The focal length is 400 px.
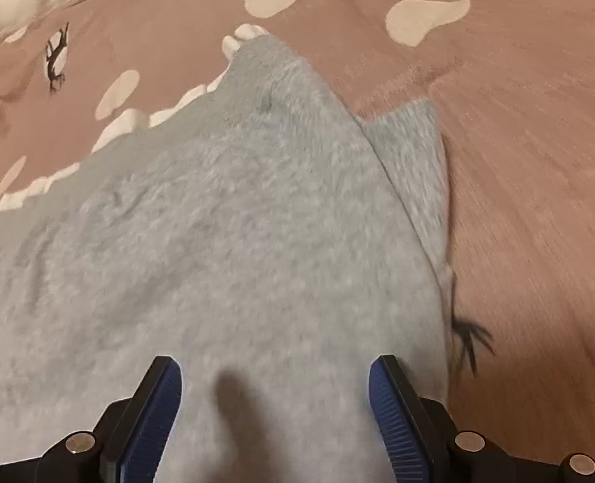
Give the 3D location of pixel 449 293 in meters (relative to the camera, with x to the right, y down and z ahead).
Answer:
(0.053, 0.018, 0.133)

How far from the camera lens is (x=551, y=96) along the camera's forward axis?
6.58 inches

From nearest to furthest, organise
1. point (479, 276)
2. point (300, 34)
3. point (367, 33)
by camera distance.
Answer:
point (479, 276) → point (367, 33) → point (300, 34)

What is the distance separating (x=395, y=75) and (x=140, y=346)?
196 mm

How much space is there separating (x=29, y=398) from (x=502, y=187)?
0.248 metres

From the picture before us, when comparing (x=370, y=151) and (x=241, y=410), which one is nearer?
(x=241, y=410)

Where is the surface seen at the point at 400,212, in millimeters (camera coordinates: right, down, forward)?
(37, -10, 140)

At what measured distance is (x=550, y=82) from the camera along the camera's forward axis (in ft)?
0.564

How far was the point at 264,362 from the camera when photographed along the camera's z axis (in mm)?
138

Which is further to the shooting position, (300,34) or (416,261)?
(300,34)

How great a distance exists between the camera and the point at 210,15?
0.362 meters

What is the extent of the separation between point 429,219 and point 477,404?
67 mm

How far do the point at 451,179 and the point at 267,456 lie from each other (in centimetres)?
13.3

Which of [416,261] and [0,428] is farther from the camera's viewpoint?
[0,428]

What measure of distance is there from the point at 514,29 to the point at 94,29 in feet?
1.533

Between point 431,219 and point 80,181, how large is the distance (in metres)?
0.219

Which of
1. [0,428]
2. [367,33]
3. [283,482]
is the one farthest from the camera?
[367,33]

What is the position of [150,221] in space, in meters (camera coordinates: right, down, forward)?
(-0.073, -0.011, 0.193)

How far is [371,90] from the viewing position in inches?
8.53

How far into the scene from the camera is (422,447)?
0.071 metres

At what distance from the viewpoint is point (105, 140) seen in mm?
252

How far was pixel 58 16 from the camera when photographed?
0.456 meters

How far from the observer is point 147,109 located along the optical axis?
33.6cm
